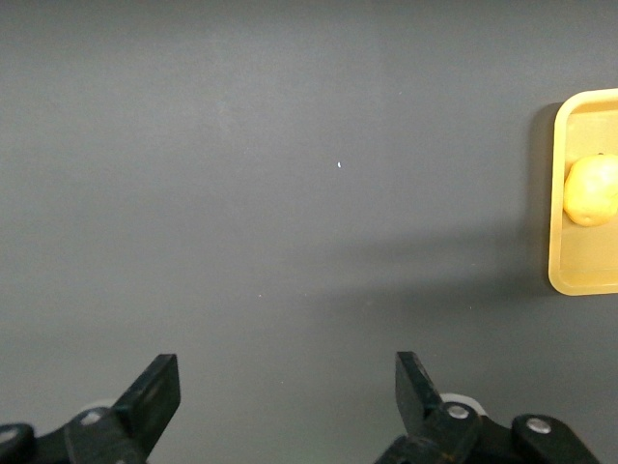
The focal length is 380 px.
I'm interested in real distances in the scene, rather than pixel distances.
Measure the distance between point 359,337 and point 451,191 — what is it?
24.5 cm

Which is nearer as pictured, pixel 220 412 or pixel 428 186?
pixel 428 186

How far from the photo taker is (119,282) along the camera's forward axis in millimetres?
547

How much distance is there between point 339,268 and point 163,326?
27.7cm

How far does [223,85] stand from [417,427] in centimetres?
47.6

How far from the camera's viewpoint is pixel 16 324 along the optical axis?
566mm

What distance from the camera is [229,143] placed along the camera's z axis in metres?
0.503

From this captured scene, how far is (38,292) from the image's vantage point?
0.555 m

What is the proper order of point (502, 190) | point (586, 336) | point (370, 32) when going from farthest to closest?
1. point (586, 336)
2. point (502, 190)
3. point (370, 32)

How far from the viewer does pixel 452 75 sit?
47.6 cm

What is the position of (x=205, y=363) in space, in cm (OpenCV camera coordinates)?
(-16.3, 19.5, 56.8)

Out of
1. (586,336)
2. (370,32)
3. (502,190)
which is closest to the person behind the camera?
(370,32)

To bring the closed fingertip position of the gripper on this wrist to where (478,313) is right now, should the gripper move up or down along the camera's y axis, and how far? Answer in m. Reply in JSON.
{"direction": "down", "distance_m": 0.049}

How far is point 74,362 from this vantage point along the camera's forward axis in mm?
576

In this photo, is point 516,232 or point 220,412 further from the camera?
point 220,412

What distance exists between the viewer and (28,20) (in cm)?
48.2

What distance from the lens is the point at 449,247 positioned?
520 millimetres

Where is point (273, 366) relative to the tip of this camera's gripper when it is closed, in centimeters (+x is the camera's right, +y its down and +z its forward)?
(-4.8, 13.5, 40.1)

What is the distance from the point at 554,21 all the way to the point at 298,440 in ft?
2.235

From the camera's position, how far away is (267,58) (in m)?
0.480

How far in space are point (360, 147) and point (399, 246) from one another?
0.147 metres

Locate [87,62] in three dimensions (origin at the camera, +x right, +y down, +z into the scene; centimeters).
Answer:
(-29.6, -22.9, 48.9)

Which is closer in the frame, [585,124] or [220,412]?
[585,124]

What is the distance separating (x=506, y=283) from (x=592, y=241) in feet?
0.416

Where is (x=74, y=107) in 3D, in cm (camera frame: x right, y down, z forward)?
(-32.0, -17.3, 50.1)

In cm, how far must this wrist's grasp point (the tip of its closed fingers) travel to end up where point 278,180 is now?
37.4

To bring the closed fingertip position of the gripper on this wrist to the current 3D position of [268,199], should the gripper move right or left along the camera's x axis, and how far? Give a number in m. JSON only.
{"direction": "left", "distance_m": 0.049}
